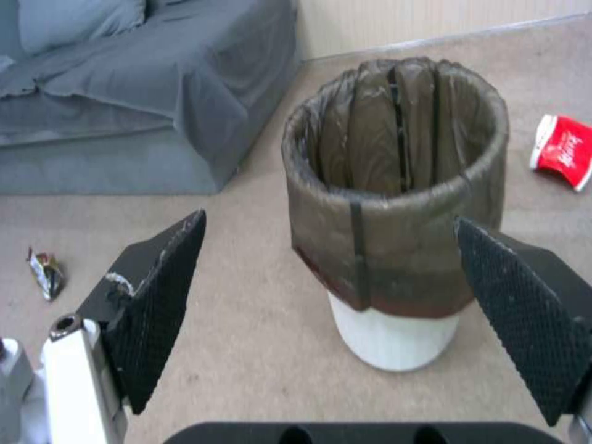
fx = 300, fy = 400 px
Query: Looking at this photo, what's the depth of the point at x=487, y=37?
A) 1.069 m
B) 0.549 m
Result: A
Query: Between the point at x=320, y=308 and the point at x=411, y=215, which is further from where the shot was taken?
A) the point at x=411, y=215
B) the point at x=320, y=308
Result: B
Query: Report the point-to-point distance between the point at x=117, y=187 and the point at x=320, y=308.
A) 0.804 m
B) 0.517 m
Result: A
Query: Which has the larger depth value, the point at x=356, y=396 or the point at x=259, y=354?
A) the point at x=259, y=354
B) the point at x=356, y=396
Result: A
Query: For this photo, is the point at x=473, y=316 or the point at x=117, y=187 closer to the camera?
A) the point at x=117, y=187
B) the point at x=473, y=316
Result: B
